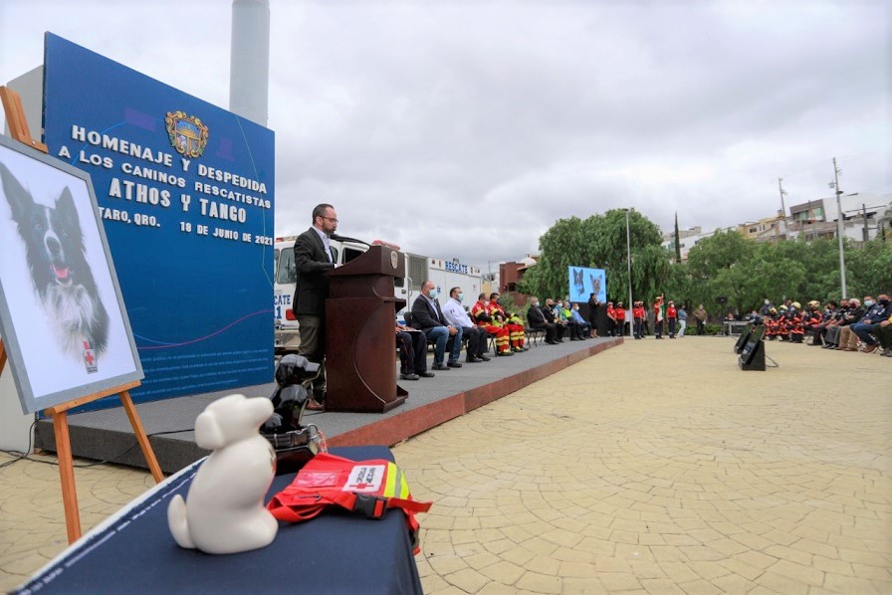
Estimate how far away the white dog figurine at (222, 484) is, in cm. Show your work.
Opposite edges: (222, 397), (222, 555)
Real span ~ 37.2 cm
Span in the image = 555 - 397 = 158 px
Focal length ~ 490 px
Depth = focal length * real span / span in the image = 490 * 37.2 / 158 = 115.4 cm
